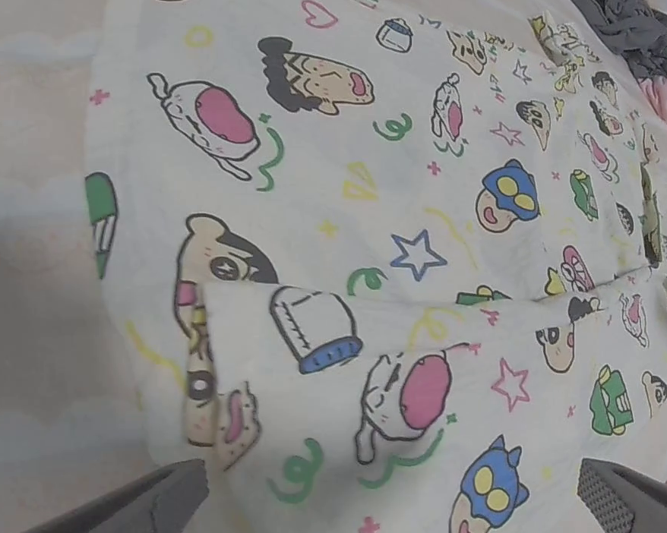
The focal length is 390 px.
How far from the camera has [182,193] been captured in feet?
0.463

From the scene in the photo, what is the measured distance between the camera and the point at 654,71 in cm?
53.2

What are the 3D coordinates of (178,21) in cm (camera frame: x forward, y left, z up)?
(16.0, 7.3, 11.1)

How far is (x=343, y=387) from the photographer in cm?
12.6

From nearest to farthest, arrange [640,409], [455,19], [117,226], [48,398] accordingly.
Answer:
[48,398] → [117,226] → [640,409] → [455,19]

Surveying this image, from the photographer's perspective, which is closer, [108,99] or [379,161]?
[108,99]

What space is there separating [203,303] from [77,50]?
126mm

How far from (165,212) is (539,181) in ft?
0.751

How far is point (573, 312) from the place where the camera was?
18.8 cm

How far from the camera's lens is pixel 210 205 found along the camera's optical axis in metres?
0.145

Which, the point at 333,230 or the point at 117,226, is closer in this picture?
the point at 117,226

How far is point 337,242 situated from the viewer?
0.535 ft

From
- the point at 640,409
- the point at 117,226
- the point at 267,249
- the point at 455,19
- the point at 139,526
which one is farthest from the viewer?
the point at 455,19

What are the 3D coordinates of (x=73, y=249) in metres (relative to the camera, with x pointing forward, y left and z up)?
(0.123, 0.088, 0.006)

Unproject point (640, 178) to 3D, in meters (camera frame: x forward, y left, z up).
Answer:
(0.346, -0.329, 0.099)

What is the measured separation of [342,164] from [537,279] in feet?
0.408

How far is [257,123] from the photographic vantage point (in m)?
0.166

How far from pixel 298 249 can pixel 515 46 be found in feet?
0.938

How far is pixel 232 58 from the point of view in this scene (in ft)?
0.555

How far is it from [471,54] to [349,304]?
229 millimetres

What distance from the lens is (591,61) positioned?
15.74 inches

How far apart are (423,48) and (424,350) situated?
7.73 inches

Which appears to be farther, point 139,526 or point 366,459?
point 366,459
